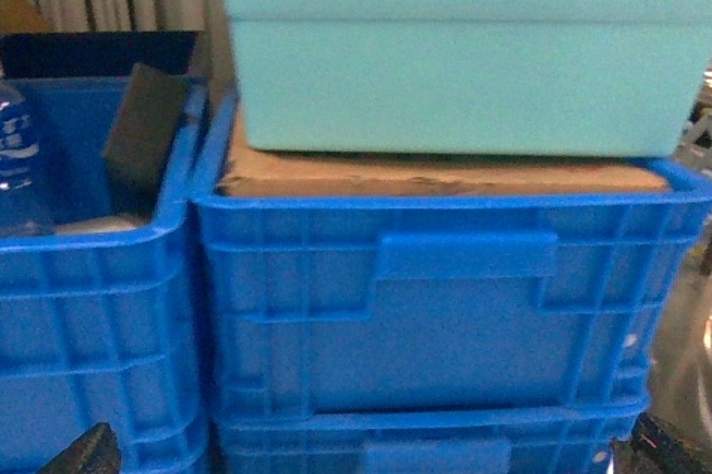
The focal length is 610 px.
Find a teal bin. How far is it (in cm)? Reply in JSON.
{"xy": [402, 66], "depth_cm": 38.0}
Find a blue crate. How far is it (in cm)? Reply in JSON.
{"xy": [519, 302], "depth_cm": 37.7}
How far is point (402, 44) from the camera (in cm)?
37.3
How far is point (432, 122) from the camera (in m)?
0.399
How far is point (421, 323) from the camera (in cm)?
37.8
